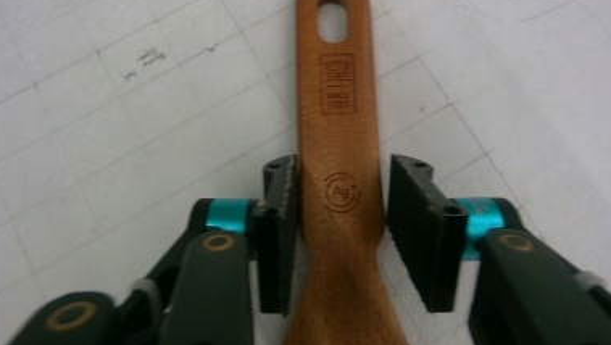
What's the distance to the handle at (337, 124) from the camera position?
10.4 cm
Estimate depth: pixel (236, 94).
11.7 cm
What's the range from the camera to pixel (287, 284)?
7.8 cm
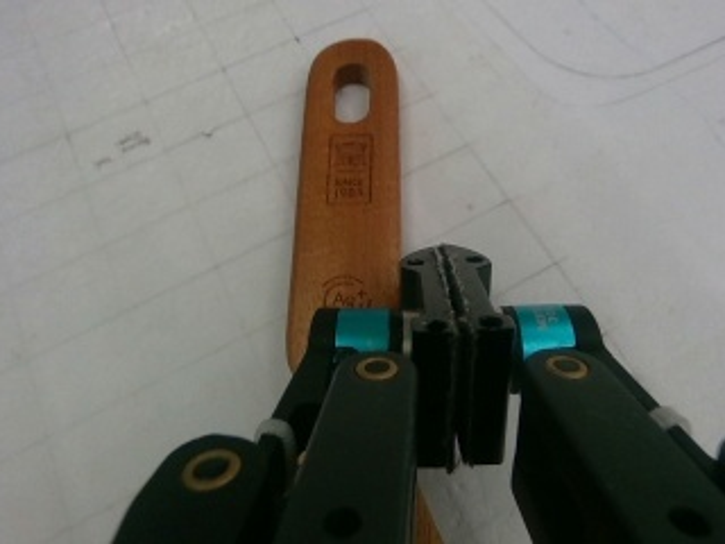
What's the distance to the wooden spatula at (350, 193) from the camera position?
11.5 cm
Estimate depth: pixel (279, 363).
11.2 cm
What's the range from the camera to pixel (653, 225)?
11.7 cm
